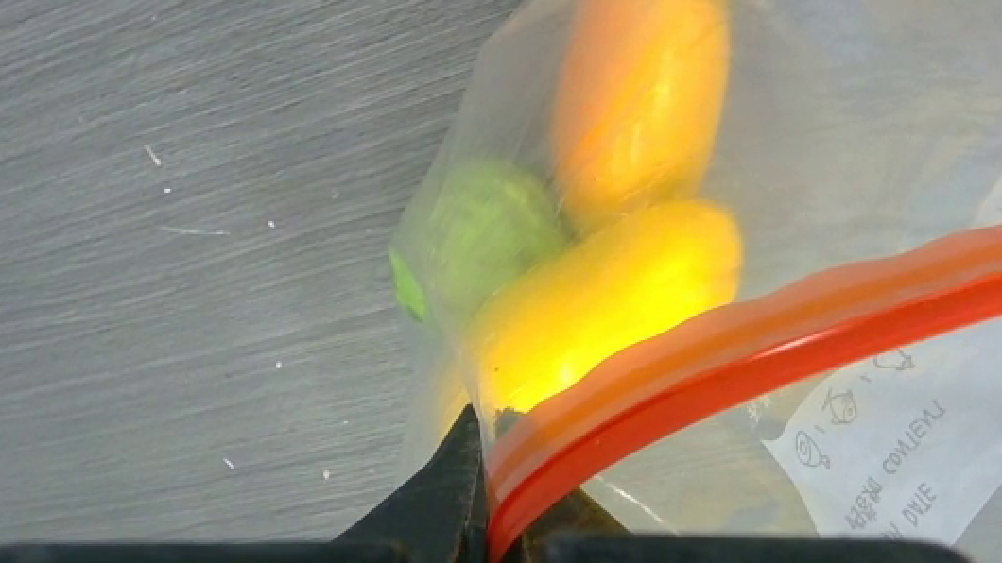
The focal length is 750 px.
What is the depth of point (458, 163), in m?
0.336
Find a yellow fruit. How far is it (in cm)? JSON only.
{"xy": [647, 50], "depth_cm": 29.5}
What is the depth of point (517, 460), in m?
0.113
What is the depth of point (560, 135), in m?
0.311
